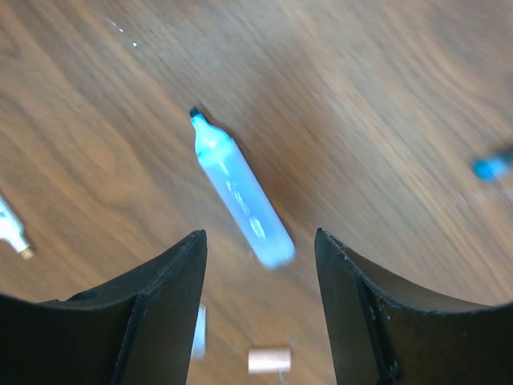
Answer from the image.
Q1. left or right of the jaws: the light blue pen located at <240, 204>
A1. left

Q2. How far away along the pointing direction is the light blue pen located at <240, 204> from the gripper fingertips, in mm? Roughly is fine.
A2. Still 29 mm.

